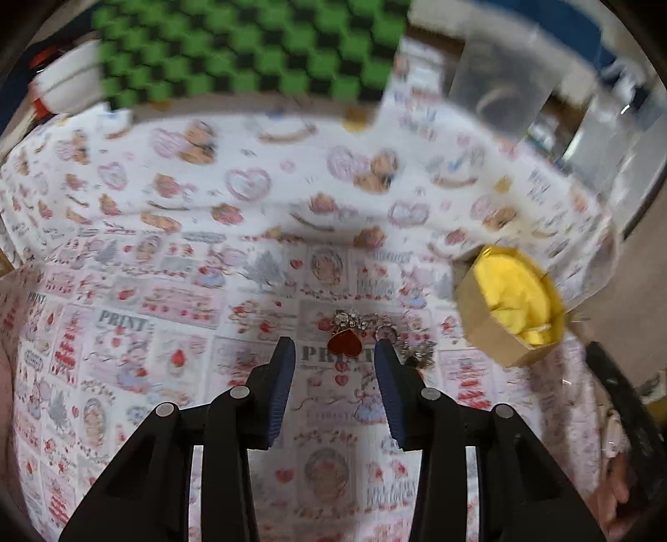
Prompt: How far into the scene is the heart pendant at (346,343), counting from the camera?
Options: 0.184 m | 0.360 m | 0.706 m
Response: 0.184 m

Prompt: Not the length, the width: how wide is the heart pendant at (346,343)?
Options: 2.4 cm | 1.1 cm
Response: 2.4 cm

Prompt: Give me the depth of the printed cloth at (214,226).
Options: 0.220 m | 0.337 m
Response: 0.220 m

